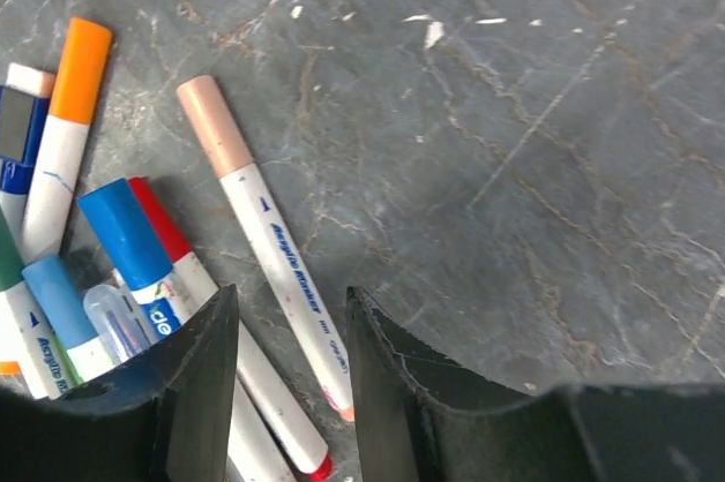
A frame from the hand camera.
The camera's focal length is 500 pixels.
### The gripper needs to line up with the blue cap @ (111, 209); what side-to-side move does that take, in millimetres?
Left 51 millimetres.

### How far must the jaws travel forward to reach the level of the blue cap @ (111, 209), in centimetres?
1.3 centimetres.

